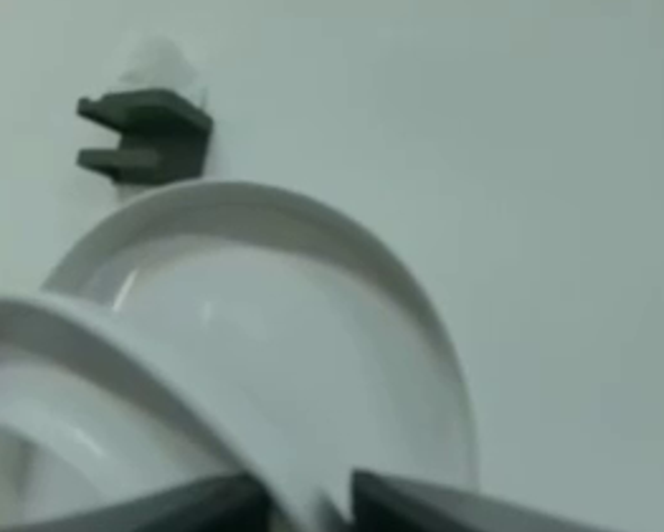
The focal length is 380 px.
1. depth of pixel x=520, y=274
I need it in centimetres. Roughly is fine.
36 centimetres
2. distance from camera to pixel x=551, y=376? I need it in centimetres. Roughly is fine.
34 centimetres
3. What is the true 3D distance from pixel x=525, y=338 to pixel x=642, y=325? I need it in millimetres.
121 millimetres
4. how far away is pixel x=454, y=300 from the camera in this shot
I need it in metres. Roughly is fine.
0.37 metres
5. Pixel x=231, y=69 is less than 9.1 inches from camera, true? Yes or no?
no
